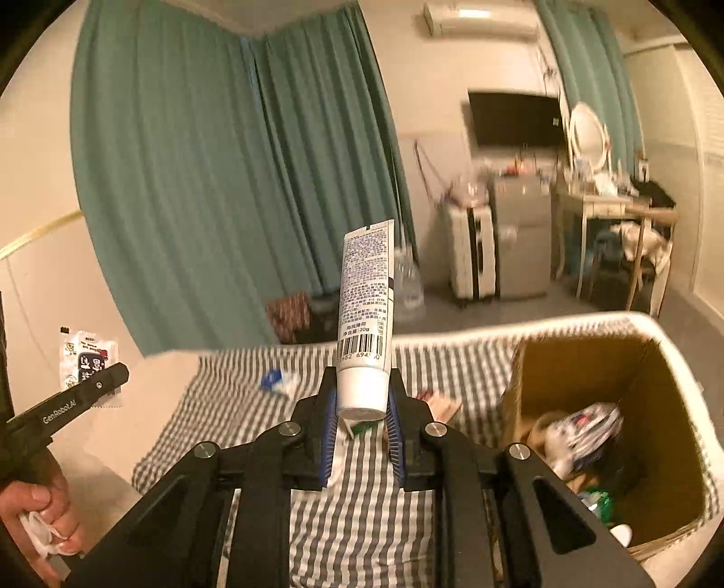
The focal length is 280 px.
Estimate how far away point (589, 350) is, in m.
0.27
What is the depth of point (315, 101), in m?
1.64
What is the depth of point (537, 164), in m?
1.48
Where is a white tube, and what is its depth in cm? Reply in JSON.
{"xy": [353, 370], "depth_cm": 9.8}
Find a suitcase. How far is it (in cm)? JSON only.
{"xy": [471, 239], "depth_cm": 150.9}
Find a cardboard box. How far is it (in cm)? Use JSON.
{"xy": [566, 374], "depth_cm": 29.6}
